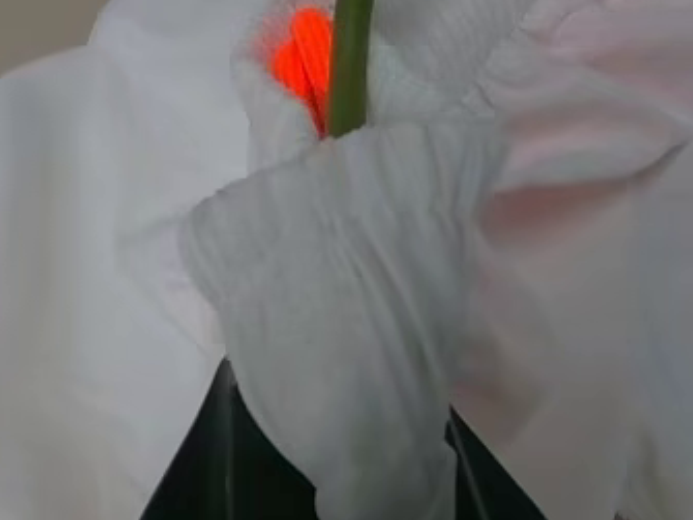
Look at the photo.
the spot at [466, 212] camera depth	2.7 inches
the spot at [414, 235] range from camera	2.5 inches
depth gap the spot at [652, 222] vs the spot at [354, 347]	4.0 inches
the spot at [75, 270] range from camera	6.8 inches
camera depth of the spot at [127, 42]	7.7 inches
depth reading for the spot at [147, 25]	7.7 inches
